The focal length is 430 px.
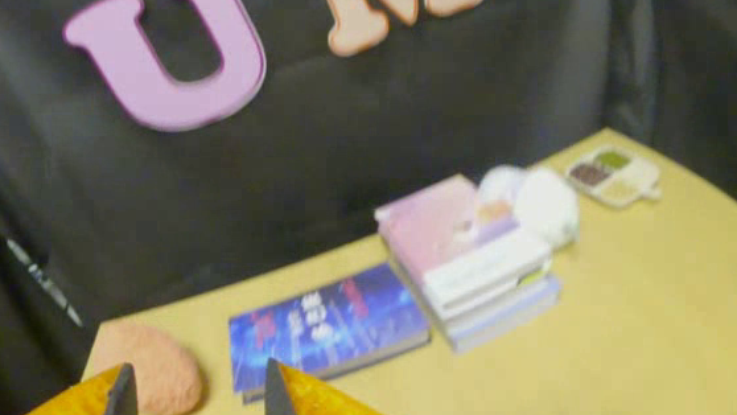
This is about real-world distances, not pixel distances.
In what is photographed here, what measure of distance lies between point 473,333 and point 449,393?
8.7 cm

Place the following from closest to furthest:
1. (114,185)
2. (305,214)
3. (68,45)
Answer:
(68,45)
(114,185)
(305,214)

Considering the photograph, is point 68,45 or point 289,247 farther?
point 289,247

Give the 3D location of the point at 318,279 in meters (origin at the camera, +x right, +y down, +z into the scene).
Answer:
(-0.079, 0.136, 0.710)

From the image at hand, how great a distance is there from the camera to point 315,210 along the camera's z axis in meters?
0.812

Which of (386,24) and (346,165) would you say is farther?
(346,165)

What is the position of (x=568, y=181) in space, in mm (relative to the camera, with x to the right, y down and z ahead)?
(405, -54, 793)

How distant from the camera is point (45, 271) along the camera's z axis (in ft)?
2.285

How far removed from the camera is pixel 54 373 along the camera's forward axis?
61.3 centimetres

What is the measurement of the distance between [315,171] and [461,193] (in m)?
0.264

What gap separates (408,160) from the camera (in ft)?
2.680

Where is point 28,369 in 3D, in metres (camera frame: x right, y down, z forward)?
(-0.581, 0.355, 0.552)

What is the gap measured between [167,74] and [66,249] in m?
0.445

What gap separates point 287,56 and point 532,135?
537mm

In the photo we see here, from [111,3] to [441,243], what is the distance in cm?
66.4

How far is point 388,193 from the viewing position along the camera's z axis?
2.750ft

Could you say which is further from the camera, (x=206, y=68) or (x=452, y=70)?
(x=452, y=70)

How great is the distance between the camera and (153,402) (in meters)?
0.432

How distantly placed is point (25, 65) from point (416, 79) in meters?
0.695

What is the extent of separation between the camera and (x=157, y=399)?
436 millimetres

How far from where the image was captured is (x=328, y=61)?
68.8cm

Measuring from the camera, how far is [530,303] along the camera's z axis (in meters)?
0.526

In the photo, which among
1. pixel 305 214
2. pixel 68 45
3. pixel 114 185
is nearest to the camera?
pixel 68 45
